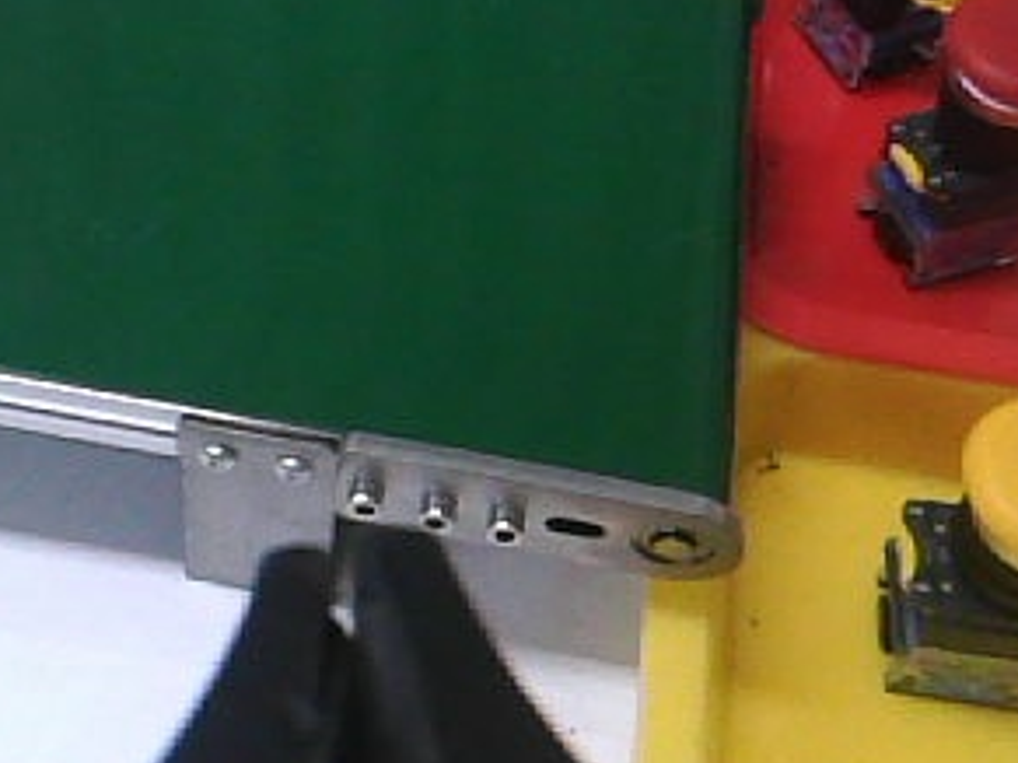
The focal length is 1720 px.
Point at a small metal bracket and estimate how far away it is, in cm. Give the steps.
Position in the image: (264, 488)
Edge pixels: (183, 495), (738, 559)
Size in the image = √((738 − 183)² + (559 − 495)²) = 559 px
Actual size ≈ 11.5 cm
Distance = focal length × actual size / size in the image = 1720 × 11.5 / 559 = 35.4 cm
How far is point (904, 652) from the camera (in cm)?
37.3
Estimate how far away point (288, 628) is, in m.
0.098
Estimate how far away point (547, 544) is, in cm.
35.0
